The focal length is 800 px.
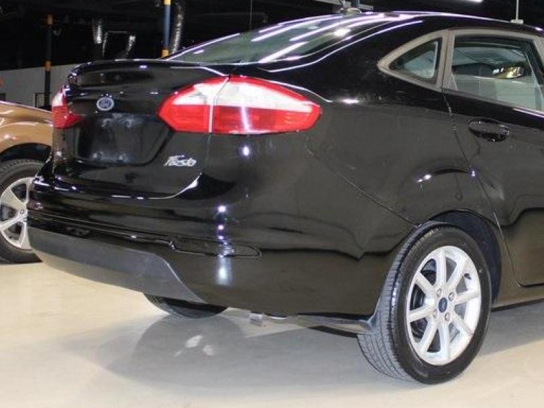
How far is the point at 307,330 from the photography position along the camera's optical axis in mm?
3823

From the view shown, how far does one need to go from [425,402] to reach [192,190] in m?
1.10

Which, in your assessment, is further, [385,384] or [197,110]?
[385,384]

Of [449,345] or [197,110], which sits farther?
[449,345]

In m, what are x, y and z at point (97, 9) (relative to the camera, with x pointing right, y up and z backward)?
(-5.35, 6.00, -24.84)

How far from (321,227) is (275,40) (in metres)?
0.92

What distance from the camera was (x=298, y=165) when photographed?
8.19 feet

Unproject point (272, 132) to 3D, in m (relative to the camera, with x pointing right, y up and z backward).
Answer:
(0.00, 0.22, -2.47)

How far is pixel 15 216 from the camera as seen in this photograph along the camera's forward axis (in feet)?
17.4

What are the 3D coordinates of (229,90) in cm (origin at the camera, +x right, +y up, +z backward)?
(-13, 35, -249)

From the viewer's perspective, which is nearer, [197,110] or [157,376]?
[197,110]

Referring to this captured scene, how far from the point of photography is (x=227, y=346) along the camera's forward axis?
3467 mm

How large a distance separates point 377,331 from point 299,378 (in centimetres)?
44

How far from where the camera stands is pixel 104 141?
2.82 m

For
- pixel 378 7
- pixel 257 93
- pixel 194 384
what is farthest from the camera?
pixel 378 7

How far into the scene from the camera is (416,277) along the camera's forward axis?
9.25 feet

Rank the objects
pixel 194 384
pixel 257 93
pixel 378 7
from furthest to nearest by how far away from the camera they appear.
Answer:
pixel 378 7
pixel 194 384
pixel 257 93

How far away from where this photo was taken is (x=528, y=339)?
3628mm

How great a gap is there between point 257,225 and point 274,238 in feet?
0.22

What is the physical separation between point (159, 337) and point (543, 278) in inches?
66.1

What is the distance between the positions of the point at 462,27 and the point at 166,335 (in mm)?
1851

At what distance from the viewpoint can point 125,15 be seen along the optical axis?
26113mm

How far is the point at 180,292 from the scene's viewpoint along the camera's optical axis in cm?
253
